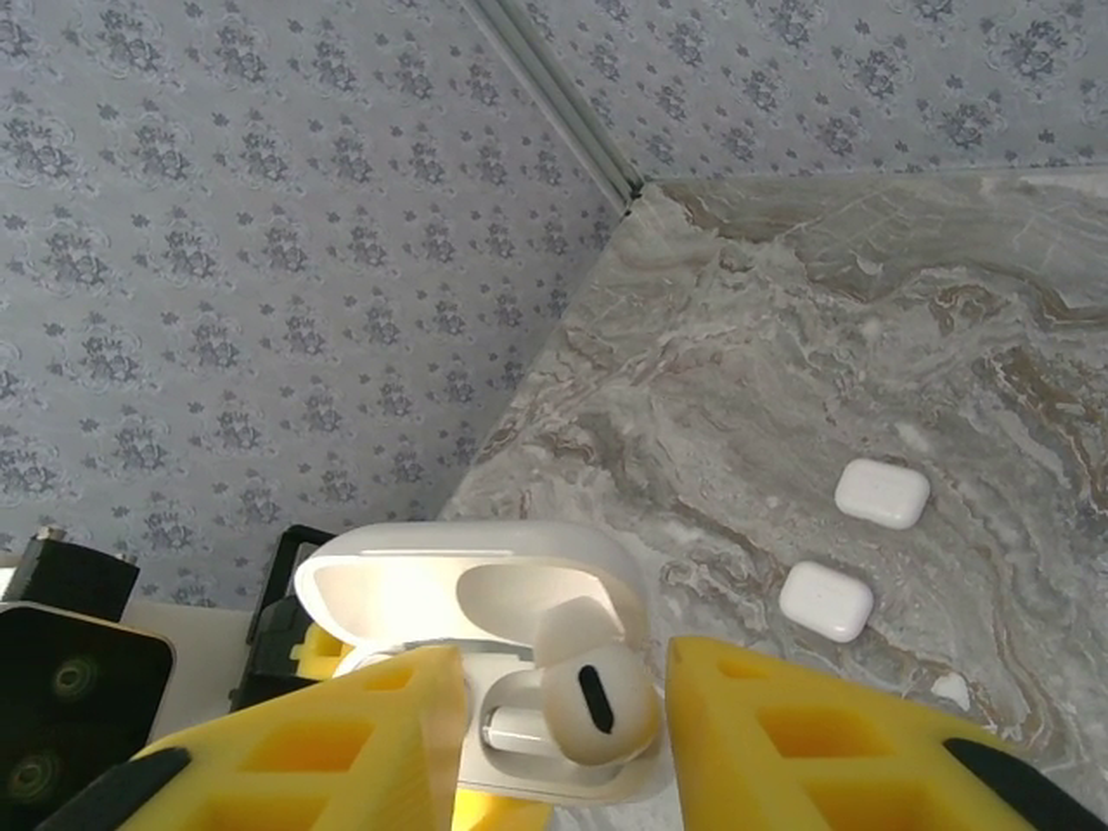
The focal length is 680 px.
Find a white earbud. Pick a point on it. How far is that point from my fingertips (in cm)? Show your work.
Where the fingertips would meet: pixel (564, 671), depth ≈ 9.4 cm
White earbud: pixel (598, 702), depth ≈ 8.4 cm
Ahead = object depth - fingertip depth = 8.4 - 9.4 = -1.0 cm
Right of the fingertips ≈ 0.4 cm
Down from the fingertips ≈ 0.0 cm
Total distance = √(ahead² + right² + down²) = √((-1.0)² + 0.4² + 0.0²) = 1.1 cm
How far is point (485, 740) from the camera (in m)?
0.102
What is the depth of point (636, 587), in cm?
9.6
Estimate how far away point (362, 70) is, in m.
0.672
